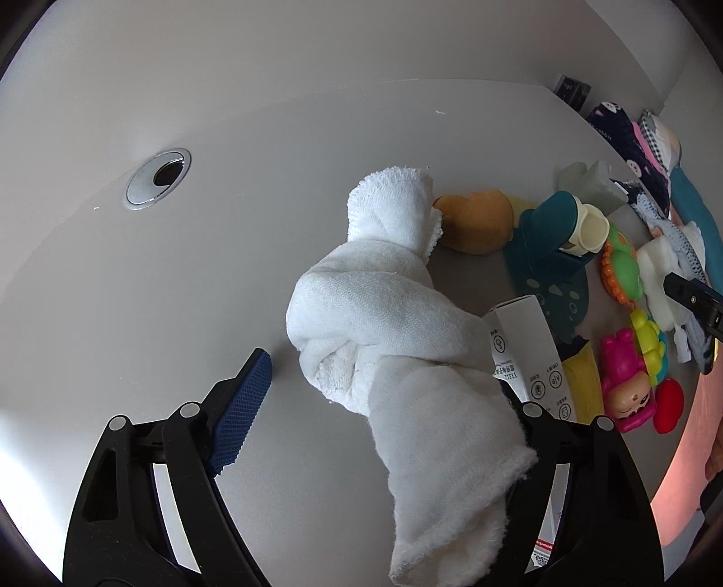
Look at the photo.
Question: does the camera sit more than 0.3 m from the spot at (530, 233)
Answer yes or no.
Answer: no

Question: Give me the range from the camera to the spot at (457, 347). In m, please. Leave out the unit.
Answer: 0.08

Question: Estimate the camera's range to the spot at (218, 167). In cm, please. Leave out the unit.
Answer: 16

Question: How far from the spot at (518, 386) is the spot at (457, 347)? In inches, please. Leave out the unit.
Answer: 2

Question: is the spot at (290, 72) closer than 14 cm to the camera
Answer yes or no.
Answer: no

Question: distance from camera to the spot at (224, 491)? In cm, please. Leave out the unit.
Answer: 9

